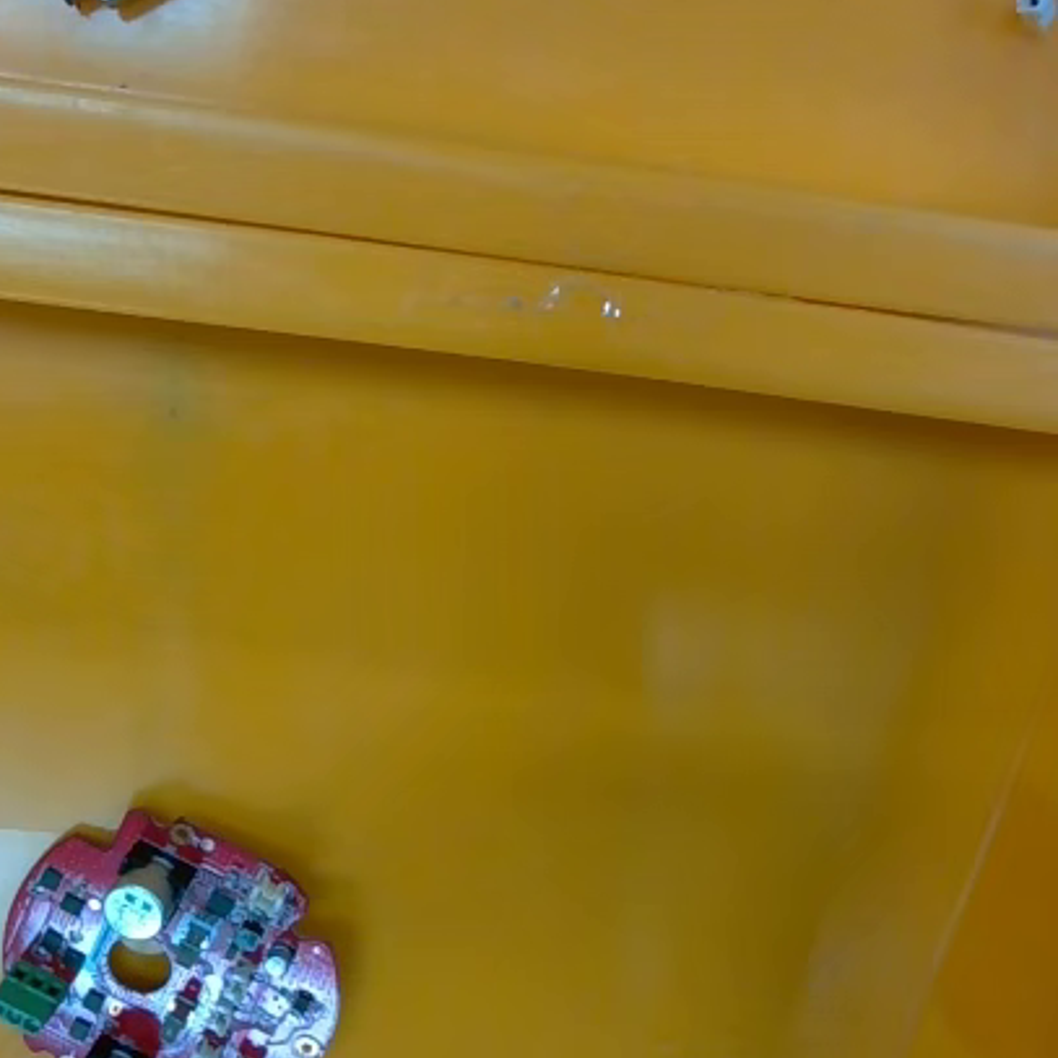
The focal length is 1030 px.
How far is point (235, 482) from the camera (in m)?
0.23
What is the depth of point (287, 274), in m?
0.15
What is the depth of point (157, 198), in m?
0.15
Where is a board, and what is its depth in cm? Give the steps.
Position in the image: (167, 994)
Edges: (13, 901), (335, 1036)
Apparent span = sqrt((335 - 13)**2 + (1036 - 901)**2) = 349 px
Actual span ~ 9.2 cm
Distance from the camera = focal length * actual span / apparent span = 1030 * 9.2 / 349 = 27.2 cm
